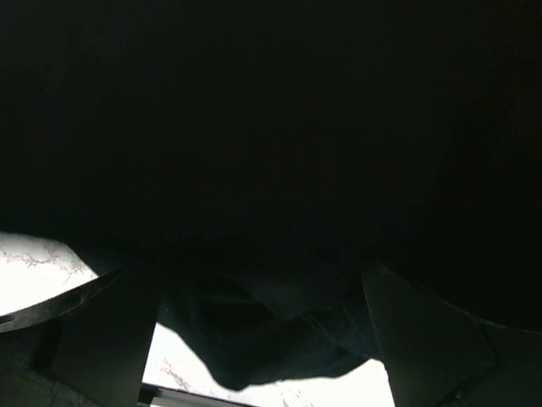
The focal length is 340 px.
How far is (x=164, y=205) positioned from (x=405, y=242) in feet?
0.36

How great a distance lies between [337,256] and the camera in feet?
0.50

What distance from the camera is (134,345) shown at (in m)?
0.11

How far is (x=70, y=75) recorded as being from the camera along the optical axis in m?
0.15

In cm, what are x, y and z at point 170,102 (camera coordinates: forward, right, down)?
(15.1, -4.4, -4.5)

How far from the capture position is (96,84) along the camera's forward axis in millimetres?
154

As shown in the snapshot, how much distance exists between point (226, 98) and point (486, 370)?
0.13 m

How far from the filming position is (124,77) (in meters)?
0.15

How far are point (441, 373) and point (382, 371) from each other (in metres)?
0.21

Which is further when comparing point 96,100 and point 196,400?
point 196,400

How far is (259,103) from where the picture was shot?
14.4 cm

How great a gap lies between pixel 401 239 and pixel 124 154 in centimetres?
13.1

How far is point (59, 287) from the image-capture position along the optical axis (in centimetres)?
29.2

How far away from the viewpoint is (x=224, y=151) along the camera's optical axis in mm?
151

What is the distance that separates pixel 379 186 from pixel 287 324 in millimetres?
80

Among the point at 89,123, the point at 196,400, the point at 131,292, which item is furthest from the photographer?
the point at 196,400

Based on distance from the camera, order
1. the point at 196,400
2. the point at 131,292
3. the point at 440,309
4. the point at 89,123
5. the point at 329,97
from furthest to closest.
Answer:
the point at 196,400 → the point at 89,123 → the point at 329,97 → the point at 131,292 → the point at 440,309

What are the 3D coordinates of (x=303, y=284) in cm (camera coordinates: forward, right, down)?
(15.5, 1.5, 3.7)

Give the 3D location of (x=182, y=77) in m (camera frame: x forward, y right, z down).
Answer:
(0.148, -0.038, -0.054)

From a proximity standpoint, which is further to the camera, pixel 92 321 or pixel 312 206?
pixel 312 206

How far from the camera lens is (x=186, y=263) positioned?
160 millimetres

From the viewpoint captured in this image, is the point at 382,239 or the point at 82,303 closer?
the point at 82,303

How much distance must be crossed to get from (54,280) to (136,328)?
8.89 inches
